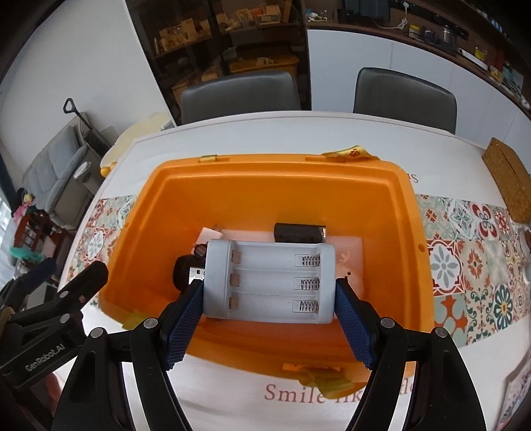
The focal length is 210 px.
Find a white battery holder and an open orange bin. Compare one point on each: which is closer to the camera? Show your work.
White battery holder: pixel (269, 282), depth ≈ 11.2 cm
Open orange bin: pixel (265, 166), depth ≈ 20.3 cm
Comparison: 11.2 < 20.3
Closer to the camera: white battery holder
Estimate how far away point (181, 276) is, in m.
0.239
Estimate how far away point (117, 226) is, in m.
0.390
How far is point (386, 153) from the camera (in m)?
0.384
